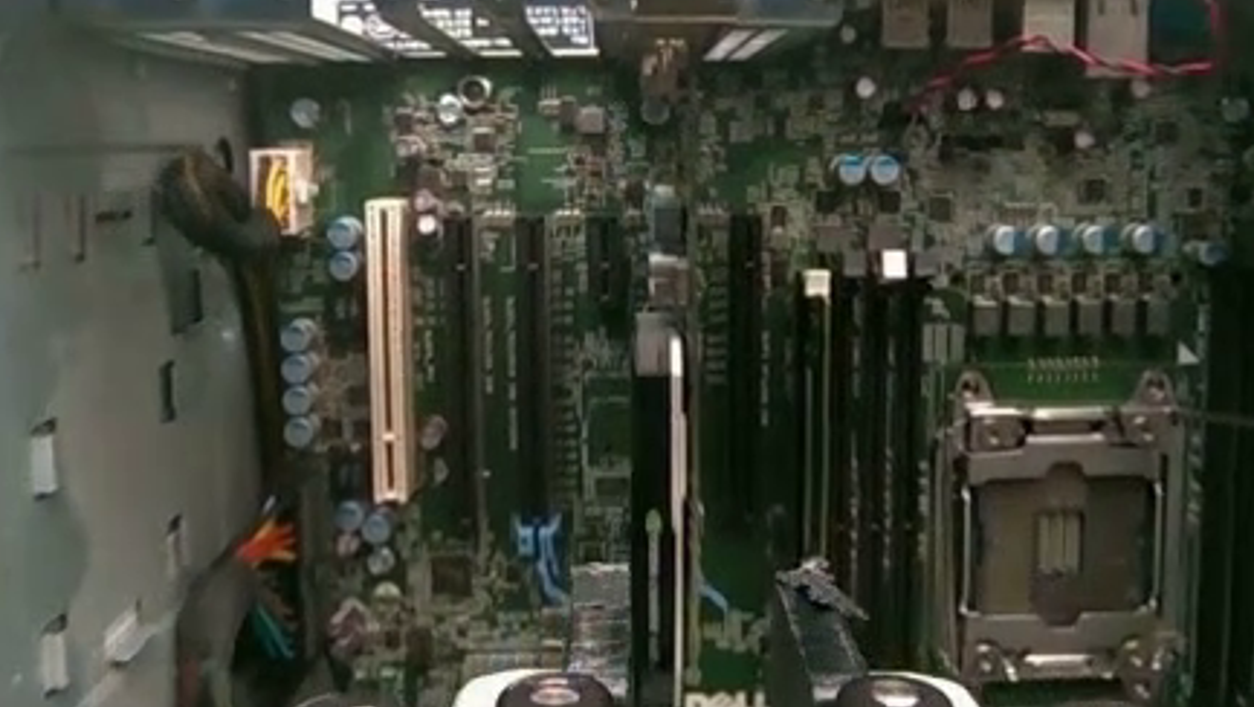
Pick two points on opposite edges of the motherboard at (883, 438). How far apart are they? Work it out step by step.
Actual size ≈ 26.0 cm
Opposite edges: (334, 520), (1202, 392)
Apparent size = √((1202 − 334)² + (520 − 392)²) = 877 px
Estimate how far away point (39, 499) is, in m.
0.211
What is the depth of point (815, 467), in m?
0.335
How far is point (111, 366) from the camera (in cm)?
24.3
